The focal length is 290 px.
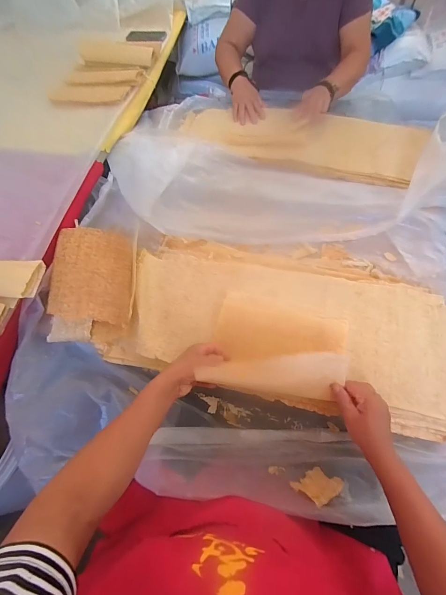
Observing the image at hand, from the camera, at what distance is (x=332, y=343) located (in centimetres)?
59.2

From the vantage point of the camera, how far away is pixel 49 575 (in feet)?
0.759

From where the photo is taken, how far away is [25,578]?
8.70 inches

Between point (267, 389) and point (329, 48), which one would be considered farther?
point (329, 48)

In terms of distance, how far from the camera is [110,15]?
4.163 feet

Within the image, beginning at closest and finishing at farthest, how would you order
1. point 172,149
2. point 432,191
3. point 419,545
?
1. point 419,545
2. point 432,191
3. point 172,149

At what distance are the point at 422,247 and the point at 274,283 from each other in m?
0.425

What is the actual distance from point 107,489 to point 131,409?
3.92 inches

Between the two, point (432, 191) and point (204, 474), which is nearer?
point (204, 474)

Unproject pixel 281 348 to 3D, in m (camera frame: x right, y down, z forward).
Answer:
(0.120, 0.105, 0.599)

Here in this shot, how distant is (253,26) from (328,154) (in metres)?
0.606

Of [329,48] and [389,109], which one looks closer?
[329,48]

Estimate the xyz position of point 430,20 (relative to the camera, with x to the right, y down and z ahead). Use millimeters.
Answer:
(1085, -1448, 1537)

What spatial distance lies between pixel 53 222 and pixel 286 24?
3.358ft

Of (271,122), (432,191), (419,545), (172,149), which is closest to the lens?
(419,545)

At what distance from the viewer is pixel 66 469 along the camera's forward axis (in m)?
0.358

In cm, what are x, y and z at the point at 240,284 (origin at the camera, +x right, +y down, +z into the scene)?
(4.0, -3.0, 66.2)

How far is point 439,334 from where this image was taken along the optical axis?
0.612 m

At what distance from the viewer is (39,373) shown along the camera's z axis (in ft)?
2.068

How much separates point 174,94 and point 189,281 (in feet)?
5.018

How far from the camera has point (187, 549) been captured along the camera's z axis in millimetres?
254

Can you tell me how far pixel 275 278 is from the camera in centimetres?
66.1

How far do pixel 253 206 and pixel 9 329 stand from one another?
0.667m
